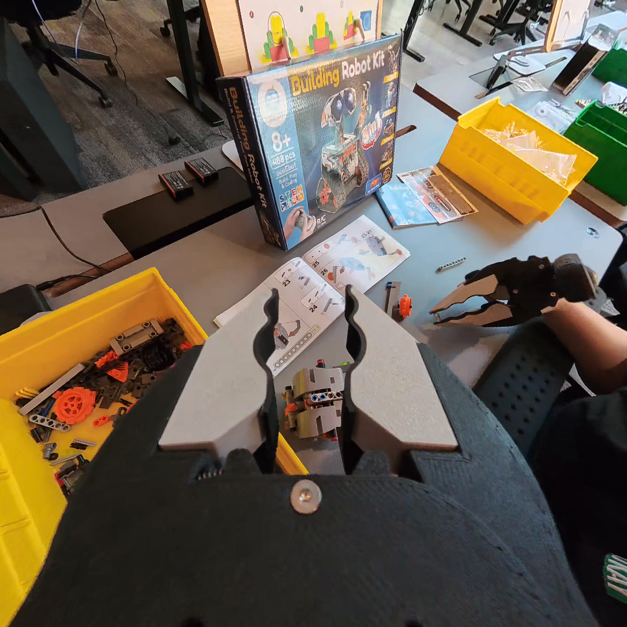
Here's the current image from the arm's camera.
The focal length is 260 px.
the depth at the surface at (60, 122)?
About 131.5 centimetres from the camera.
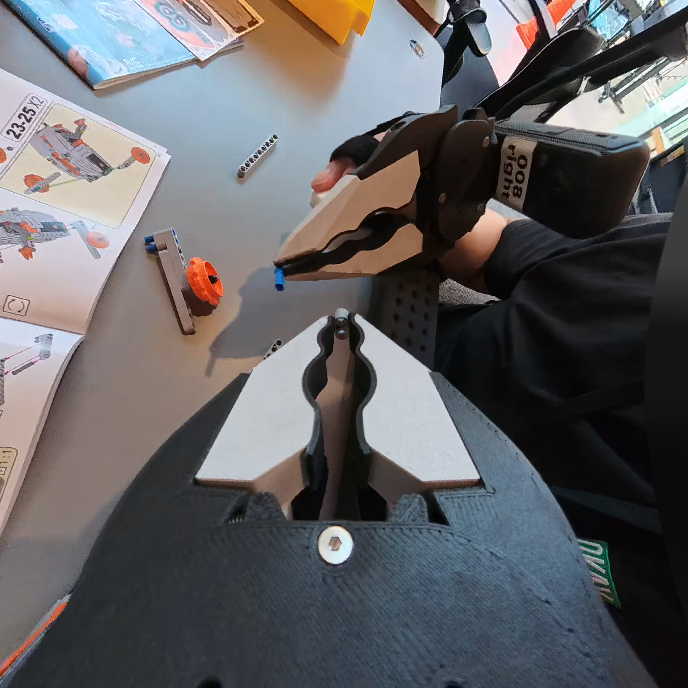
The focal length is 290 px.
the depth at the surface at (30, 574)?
About 17.2 centimetres from the camera.
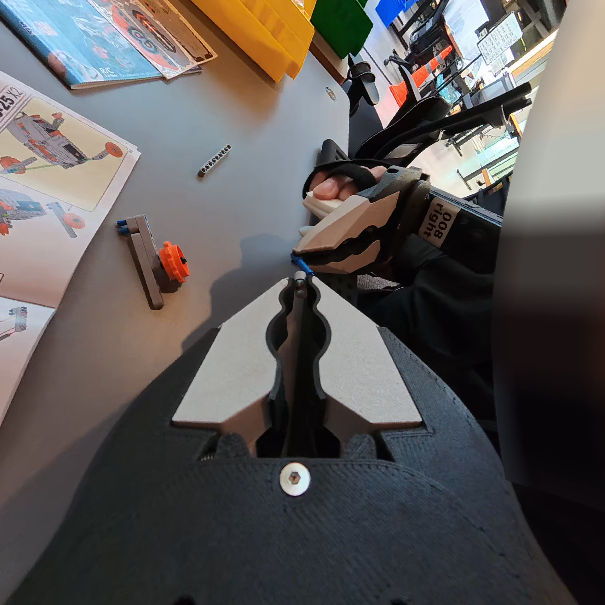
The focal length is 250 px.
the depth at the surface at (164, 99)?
About 30.3 centimetres from the camera.
